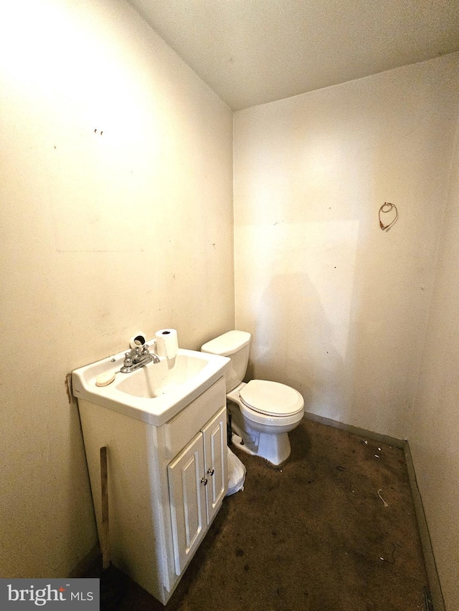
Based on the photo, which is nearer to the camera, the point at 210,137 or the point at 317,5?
the point at 317,5

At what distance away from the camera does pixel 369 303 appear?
1604 millimetres

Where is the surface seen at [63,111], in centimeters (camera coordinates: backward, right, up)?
(-81, -58, 67)

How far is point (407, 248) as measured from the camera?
146 cm

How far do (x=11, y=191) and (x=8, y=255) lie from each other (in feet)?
0.63

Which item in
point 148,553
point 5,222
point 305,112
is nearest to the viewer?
point 5,222

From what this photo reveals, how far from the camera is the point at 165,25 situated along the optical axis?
3.56 feet

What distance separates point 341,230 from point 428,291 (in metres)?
0.65

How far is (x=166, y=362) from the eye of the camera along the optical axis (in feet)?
3.82

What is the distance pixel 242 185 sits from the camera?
1.87 m

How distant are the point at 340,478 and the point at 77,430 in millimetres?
1495

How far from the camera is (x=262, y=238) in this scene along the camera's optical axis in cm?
187

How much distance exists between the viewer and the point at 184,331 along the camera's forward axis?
4.90ft

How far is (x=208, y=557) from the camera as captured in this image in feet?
3.44

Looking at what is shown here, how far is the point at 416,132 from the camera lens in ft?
4.42

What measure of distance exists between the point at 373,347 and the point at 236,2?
6.45ft

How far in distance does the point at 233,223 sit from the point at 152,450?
168 cm

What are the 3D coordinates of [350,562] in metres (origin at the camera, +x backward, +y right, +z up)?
(-1.04, 0.54, -1.14)

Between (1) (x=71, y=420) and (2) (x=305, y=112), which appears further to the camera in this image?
(2) (x=305, y=112)

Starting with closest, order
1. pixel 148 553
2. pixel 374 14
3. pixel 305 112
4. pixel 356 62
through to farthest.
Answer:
1. pixel 148 553
2. pixel 374 14
3. pixel 356 62
4. pixel 305 112

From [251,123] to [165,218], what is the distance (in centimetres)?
115

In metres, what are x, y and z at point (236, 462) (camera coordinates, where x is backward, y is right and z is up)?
(-1.42, 0.04, -0.96)
